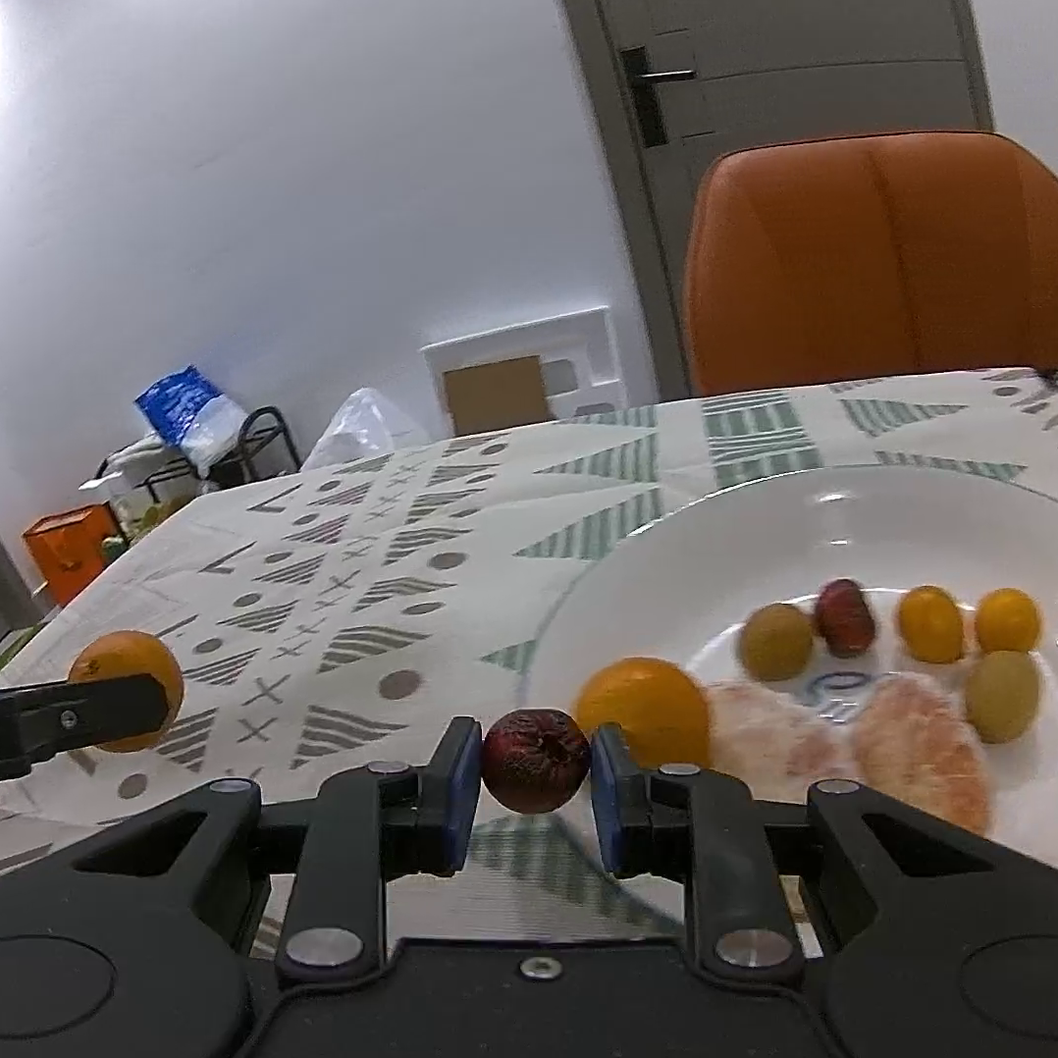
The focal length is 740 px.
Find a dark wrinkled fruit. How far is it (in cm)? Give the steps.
Pixel: (536, 760)
Endpoints: (535, 709), (535, 814)
Span in the image = 814 − 709 = 105 px
Actual span ≈ 1.9 cm
Depth = focal length × actual span / span in the image = 740 × 1.9 / 105 = 13.4 cm
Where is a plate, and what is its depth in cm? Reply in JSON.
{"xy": [619, 581], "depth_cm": 25.9}
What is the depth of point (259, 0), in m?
1.294
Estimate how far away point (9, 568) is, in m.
2.239
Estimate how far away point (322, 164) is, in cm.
152.3
